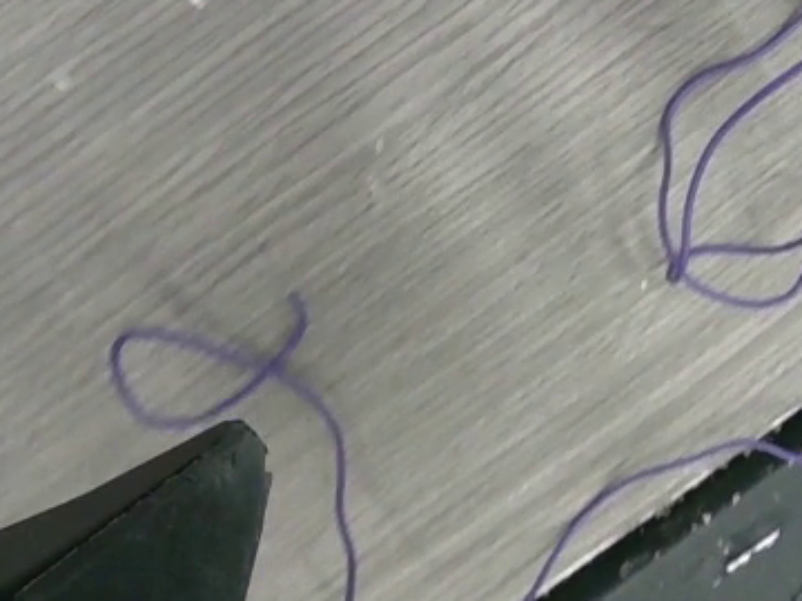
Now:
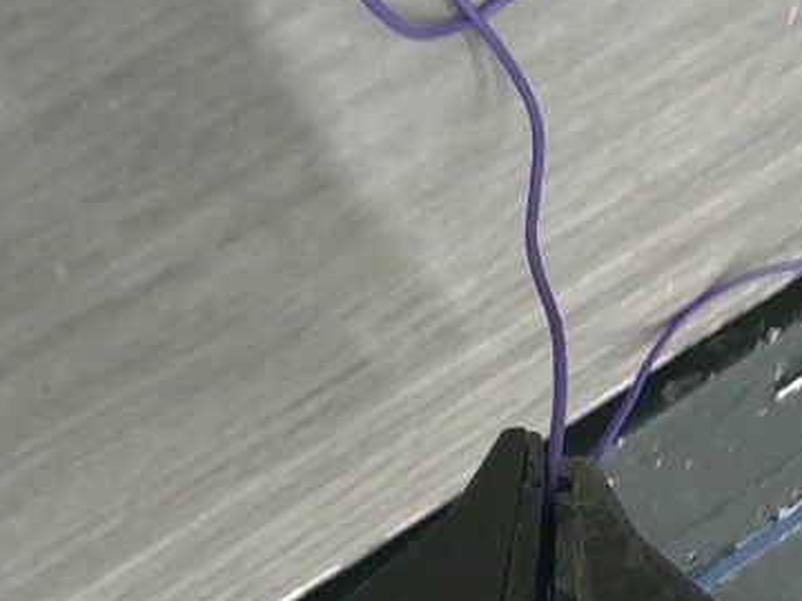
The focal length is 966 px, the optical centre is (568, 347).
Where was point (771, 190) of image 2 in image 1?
[667, 407]
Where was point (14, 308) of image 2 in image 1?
hidden
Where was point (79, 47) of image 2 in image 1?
[164, 377]
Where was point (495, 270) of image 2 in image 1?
[451, 485]
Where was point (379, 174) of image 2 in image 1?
[355, 429]
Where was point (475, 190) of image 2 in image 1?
[425, 432]
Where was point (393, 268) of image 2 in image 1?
[375, 489]
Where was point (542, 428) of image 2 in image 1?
out of view
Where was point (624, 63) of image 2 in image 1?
[517, 337]
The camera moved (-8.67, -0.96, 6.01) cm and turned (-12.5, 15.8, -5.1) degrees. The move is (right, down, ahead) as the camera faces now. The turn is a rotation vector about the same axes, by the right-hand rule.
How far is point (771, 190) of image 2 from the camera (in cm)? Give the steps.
Match in image 1: (667, 407)
Lens distortion: small
With the camera's turn undone = (667, 407) rotated by (12.5, -15.8, 5.1) degrees = (401, 190)
Disparity in x = 401 - 771 = -370 px
Pixels from centre = 401 - 568 = -167 px
Depth = (focal length * move right - pixels from centre * move ahead) / disparity = (966 * (-8.67) - (-167) * 6.01) / (-370) = (-8375.22 - (-1003.67)) / (-370) = -7371.55 / (-370) = 19.9 cm
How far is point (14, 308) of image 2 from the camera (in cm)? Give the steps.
Match in image 1: hidden, so can't triangulate
Estimated depth: about 14.2 cm
